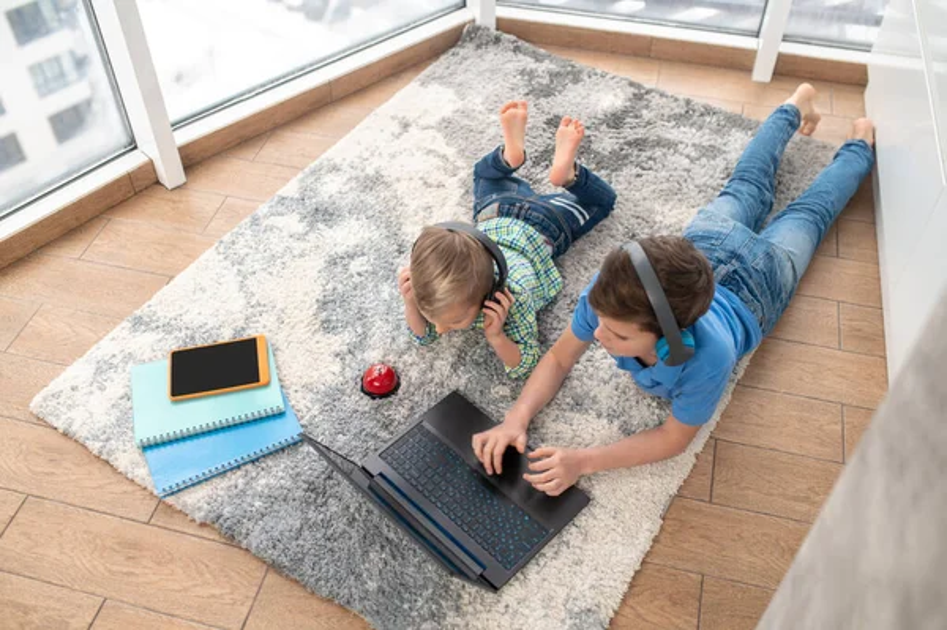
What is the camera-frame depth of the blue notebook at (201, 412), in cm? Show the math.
Opposite edges: (131, 408), (277, 374)
True size across the view ~ 27.0 cm
Size in the image = sqrt((277 - 131)**2 + (408 - 374)**2) = 150 px
Focal length ~ 840 px
Depth = focal length * true size / size in the image = 840 * 27.0 / 150 = 151.2 cm
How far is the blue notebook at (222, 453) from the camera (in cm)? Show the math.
Opposite edges: (149, 475), (299, 422)
True size across the view ~ 27.9 cm
Size in the image = sqrt((299 - 149)**2 + (475 - 422)**2) = 159 px
Depth = focal length * true size / size in the image = 840 * 27.9 / 159 = 147.4 cm
